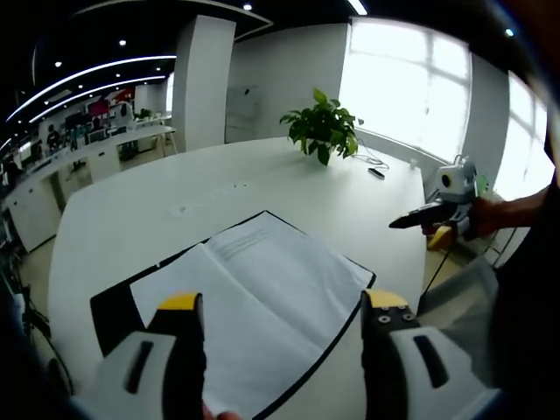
Pixel <143, 95> is further than pixel <354, 101> by how much? In feet, please. Return JSON.

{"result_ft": 7.3}

Find which of pixel <360, 84> and pixel <247, 143> lies farther from the camera. Return JSON.

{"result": "pixel <360, 84>"}

Guess how far pixel <278, 111> is from the lens. In feet, please. Return JSON.

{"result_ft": 8.7}

